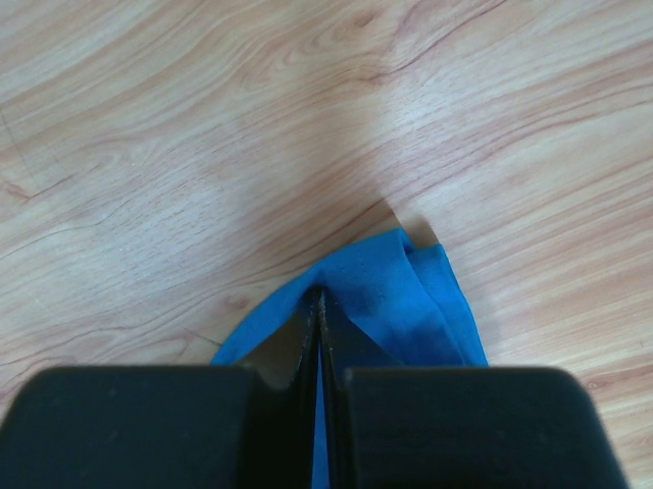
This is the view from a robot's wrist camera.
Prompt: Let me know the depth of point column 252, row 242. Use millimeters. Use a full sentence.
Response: The distance from the camera to point column 252, row 242 is 140 mm.

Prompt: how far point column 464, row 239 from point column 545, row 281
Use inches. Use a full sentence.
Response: The real-world distance between point column 464, row 239 and point column 545, row 281 is approximately 1.5 in.

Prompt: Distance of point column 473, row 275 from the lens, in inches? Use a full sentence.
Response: Point column 473, row 275 appears at a camera distance of 5.7 in.

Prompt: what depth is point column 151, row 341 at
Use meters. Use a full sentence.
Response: Point column 151, row 341 has a depth from the camera of 0.163 m.

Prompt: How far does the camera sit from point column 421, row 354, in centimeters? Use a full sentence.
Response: The depth of point column 421, row 354 is 15.3 cm.

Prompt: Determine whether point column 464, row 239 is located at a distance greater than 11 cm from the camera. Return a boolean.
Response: true

